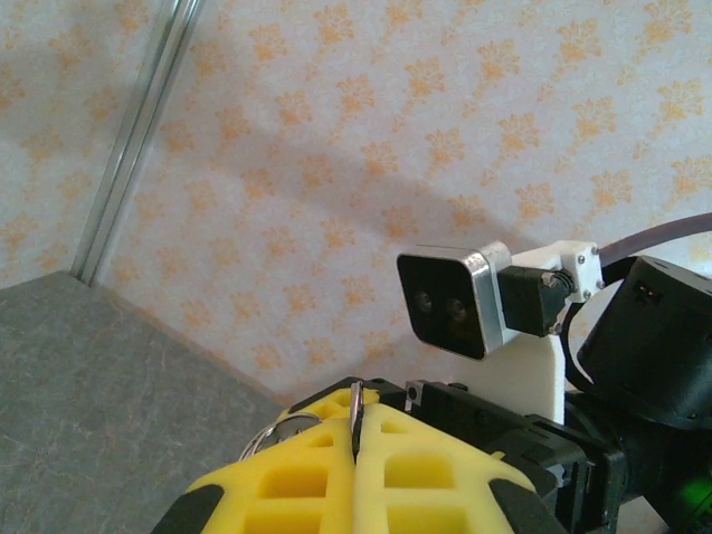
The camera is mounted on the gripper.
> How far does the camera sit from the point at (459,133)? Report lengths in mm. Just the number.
592
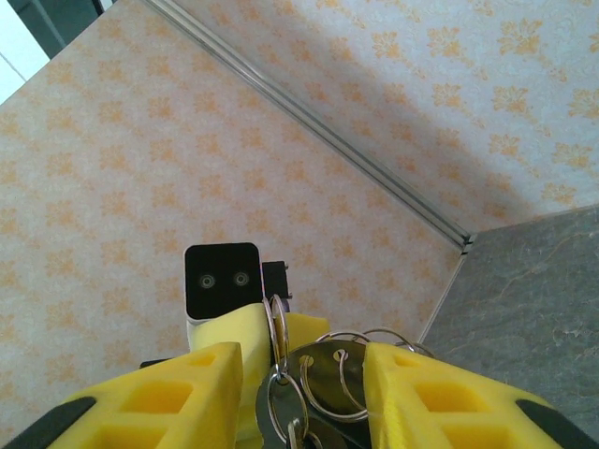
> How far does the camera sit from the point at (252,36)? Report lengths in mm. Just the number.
732
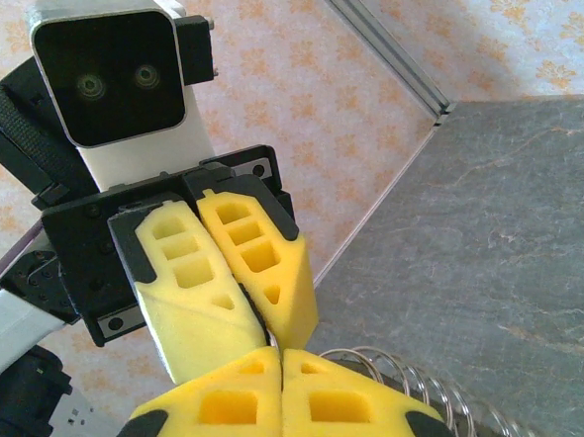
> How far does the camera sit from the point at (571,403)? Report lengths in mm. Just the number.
337
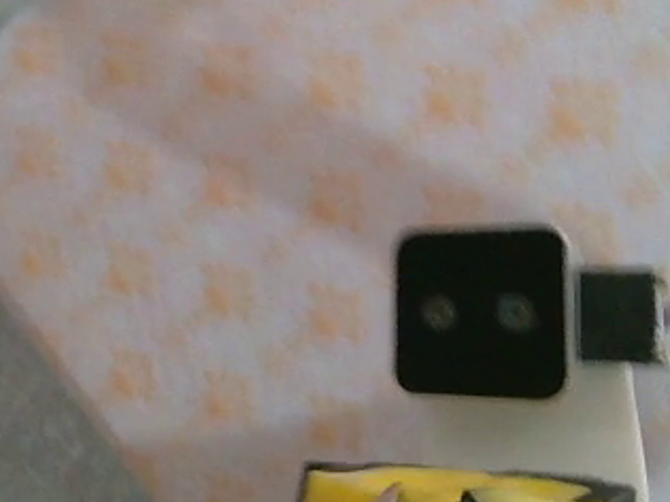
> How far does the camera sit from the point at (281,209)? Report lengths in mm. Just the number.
697
